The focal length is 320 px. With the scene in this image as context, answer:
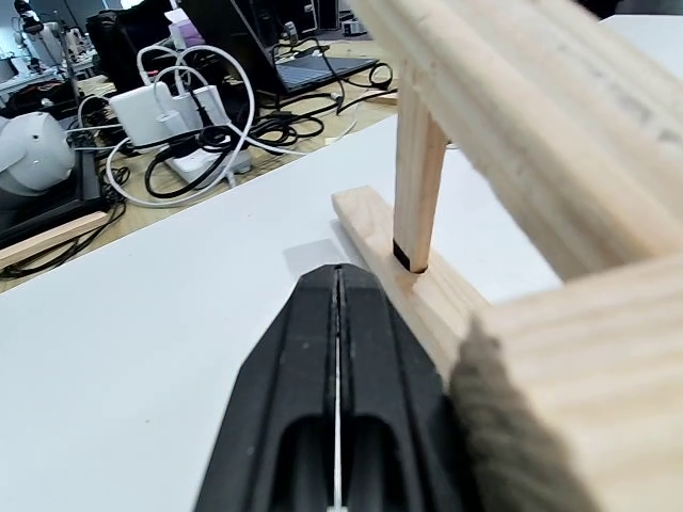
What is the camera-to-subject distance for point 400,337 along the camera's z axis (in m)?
0.06

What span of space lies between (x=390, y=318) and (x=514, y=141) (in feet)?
0.18

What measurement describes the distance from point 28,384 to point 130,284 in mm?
98

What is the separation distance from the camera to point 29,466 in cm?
17.6

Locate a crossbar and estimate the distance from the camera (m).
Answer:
[418, 192], 0.152 m

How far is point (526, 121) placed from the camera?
79 mm

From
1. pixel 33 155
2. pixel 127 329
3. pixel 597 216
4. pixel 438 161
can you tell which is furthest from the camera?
pixel 33 155

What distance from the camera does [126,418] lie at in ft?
0.62

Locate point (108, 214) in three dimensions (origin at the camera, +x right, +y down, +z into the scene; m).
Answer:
(-0.288, -0.062, 0.404)

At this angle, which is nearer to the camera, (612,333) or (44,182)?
(612,333)

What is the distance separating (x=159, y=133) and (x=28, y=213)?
7.24 inches

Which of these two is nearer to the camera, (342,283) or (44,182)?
(342,283)

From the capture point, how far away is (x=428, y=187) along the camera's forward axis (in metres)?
0.15

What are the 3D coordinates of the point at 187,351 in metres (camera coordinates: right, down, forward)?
(-0.104, 0.059, 0.220)

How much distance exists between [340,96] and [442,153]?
1.867 feet

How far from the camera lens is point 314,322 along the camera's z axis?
6.8 cm

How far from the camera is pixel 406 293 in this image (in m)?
0.18

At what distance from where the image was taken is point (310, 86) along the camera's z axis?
69.9 cm
